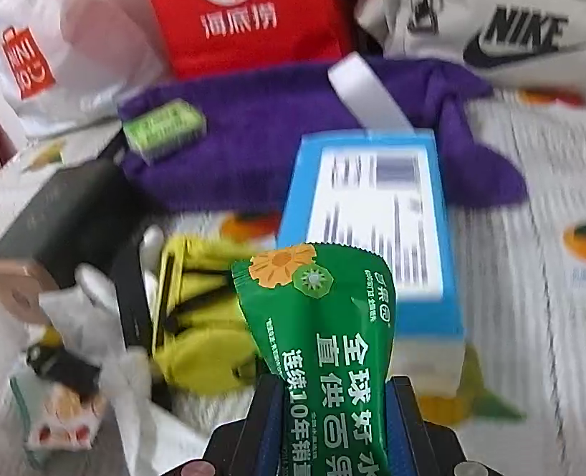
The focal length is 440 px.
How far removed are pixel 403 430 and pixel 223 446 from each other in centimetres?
4.0

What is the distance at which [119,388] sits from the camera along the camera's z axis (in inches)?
8.32

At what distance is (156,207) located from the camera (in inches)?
13.86

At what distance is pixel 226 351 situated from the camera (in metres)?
0.215

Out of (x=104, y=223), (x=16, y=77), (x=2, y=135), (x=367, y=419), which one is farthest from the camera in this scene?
(x=2, y=135)

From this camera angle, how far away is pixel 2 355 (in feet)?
0.918

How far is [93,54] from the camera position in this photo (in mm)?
478

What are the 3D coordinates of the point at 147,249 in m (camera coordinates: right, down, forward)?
(-0.103, 0.007, 0.299)

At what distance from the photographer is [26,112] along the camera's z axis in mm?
547

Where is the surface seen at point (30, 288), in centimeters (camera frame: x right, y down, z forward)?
(-17.8, 3.0, 25.9)

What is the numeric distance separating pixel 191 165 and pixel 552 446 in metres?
0.362

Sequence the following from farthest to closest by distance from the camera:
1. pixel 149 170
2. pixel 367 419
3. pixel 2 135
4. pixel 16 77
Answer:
pixel 2 135 → pixel 16 77 → pixel 149 170 → pixel 367 419

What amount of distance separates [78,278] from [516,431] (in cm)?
27.9

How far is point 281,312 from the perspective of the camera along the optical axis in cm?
12.7

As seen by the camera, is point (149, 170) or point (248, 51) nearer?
point (149, 170)

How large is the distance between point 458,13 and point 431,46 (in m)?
0.048

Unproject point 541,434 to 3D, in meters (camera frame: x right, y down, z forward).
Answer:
(0.118, 0.093, 0.172)

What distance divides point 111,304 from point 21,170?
388mm

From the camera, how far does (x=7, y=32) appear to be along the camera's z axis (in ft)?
1.442

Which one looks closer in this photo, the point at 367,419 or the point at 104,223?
the point at 367,419

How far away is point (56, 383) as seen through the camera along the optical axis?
0.773 ft

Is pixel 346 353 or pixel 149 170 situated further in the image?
pixel 149 170
